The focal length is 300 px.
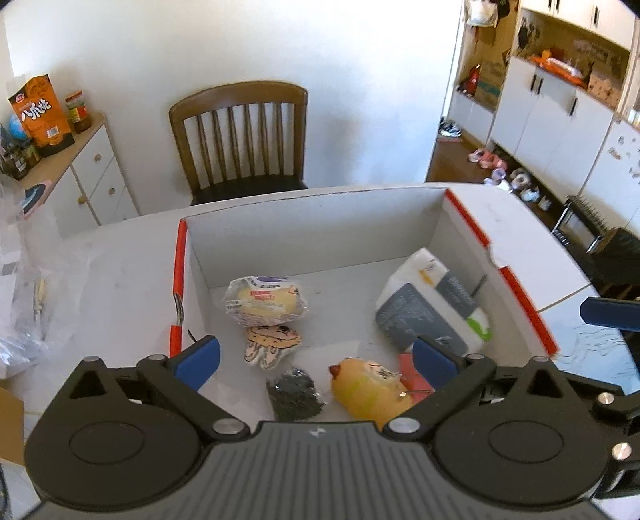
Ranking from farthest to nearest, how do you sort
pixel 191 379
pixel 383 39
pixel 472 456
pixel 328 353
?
pixel 383 39
pixel 328 353
pixel 191 379
pixel 472 456

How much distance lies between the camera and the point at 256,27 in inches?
27.03

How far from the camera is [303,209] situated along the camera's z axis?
0.934ft

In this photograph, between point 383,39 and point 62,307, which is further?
point 383,39

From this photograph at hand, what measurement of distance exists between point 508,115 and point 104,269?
8.579 feet

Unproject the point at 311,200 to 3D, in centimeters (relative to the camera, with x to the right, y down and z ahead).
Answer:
(-0.4, -6.3, 27.9)

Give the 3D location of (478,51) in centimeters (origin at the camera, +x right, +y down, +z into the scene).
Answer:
(149.3, -197.5, 191.6)

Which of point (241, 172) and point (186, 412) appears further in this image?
point (241, 172)

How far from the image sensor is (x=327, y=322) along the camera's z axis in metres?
0.31

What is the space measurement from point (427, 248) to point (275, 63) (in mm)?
814

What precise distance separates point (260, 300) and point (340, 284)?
114 millimetres

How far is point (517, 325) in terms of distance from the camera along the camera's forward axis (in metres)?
0.21

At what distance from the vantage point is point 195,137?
35.18 inches

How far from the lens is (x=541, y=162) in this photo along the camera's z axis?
1.62 m

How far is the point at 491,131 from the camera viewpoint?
80.17 inches

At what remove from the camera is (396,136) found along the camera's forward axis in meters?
1.12

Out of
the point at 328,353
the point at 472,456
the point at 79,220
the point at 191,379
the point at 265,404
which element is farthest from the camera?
the point at 79,220

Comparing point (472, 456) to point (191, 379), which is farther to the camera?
point (191, 379)

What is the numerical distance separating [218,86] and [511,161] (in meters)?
2.29

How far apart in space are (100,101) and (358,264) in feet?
3.29

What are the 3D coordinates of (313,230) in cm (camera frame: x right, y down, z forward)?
(-0.2, -3.7, 30.6)

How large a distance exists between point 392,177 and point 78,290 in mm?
1252

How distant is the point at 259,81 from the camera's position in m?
0.83
